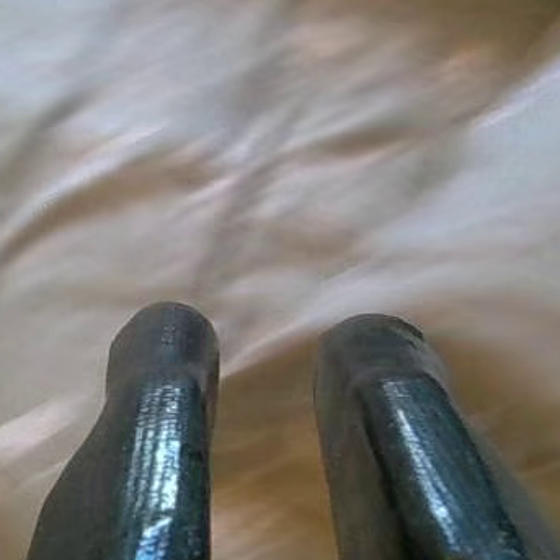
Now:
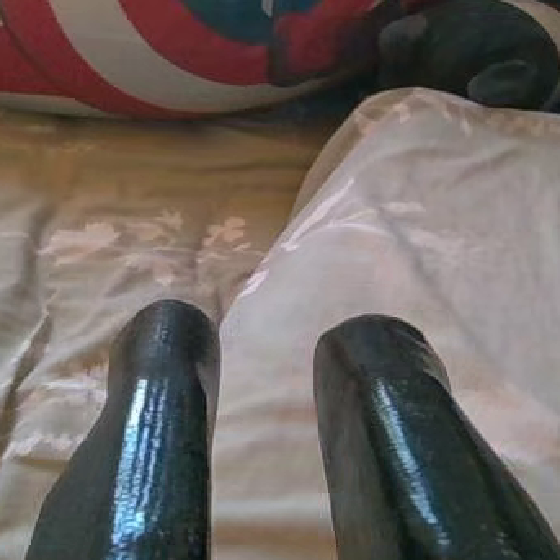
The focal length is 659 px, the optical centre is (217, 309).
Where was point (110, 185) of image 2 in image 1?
out of view
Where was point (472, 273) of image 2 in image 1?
out of view
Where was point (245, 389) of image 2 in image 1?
[525, 196]
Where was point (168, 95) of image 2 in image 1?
out of view
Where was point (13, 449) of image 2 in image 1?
[260, 208]
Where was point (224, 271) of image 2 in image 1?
[457, 101]
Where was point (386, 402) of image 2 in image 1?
on the gripper
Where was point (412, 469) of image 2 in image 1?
on the gripper
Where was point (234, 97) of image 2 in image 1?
out of view
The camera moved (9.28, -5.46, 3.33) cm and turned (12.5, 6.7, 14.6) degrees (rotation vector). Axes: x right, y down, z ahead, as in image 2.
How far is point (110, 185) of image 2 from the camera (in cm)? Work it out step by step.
In image 1: out of view, so can't triangulate
Estimated depth ≈ 61.4 cm
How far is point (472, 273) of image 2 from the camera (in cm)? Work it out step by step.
In image 1: out of view, so can't triangulate
Estimated depth ≈ 40.4 cm
